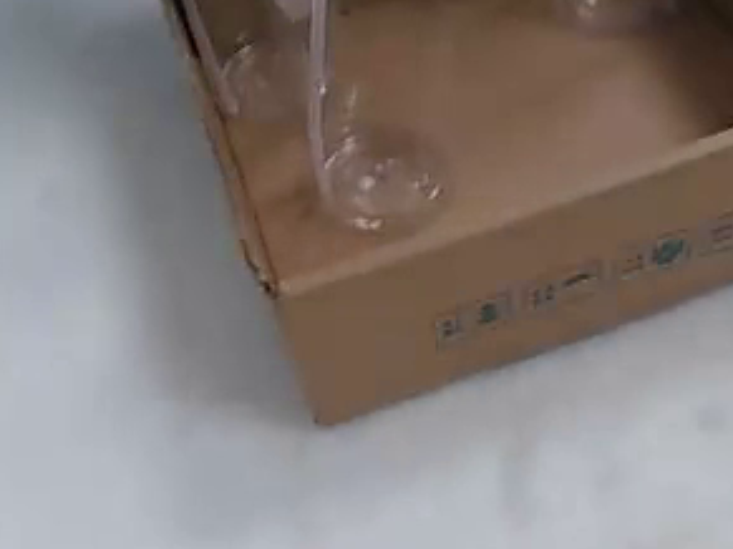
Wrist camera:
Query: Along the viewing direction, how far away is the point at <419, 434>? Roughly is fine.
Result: 0.30 m.
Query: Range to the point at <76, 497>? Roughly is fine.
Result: 0.30 m.
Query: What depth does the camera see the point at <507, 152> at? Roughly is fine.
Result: 0.36 m.
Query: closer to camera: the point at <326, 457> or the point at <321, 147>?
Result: The point at <326, 457>.
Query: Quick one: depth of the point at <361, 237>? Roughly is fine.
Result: 0.36 m.
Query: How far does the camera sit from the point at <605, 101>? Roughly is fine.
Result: 0.37 m.
